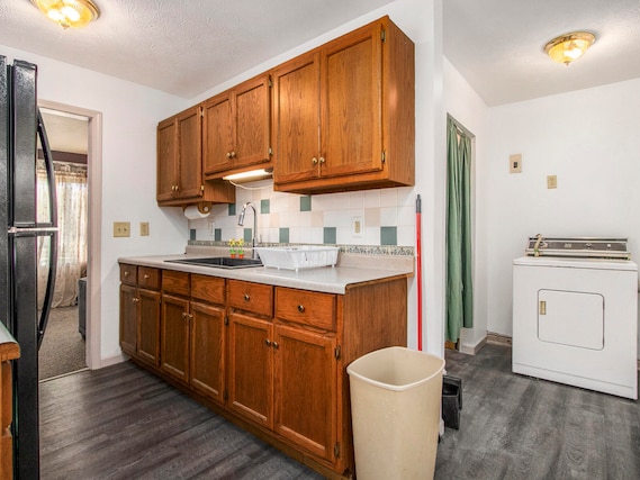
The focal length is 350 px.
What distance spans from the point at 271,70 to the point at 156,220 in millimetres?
1834

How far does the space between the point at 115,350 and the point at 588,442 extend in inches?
132

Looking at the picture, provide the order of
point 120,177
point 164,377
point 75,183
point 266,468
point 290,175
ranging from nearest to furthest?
point 266,468, point 290,175, point 164,377, point 120,177, point 75,183

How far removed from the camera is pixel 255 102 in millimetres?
2366

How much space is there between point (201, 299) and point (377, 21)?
5.91 ft

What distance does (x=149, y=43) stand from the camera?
2449 millimetres

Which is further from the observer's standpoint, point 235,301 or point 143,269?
point 143,269

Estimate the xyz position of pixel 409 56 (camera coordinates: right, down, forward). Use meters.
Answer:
(0.49, -0.98, 1.87)

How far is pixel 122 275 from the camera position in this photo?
9.86 feet

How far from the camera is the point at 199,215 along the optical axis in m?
3.16

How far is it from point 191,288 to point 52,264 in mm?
923

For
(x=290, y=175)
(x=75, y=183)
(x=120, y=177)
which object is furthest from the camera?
(x=75, y=183)

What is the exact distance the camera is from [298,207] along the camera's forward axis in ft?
8.37

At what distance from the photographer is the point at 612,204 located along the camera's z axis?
9.56 feet

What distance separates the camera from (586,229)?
9.91 feet

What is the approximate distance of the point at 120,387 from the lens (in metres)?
2.52

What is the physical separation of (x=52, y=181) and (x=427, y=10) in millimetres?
1974

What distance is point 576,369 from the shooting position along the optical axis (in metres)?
2.46

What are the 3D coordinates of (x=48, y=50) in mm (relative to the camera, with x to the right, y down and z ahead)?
(-1926, -1353, 2573)

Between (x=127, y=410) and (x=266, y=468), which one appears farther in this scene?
(x=127, y=410)

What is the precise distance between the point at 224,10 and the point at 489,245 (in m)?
3.09

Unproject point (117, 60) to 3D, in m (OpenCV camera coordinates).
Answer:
(-1.52, -1.36, 2.71)

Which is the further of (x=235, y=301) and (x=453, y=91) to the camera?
(x=453, y=91)
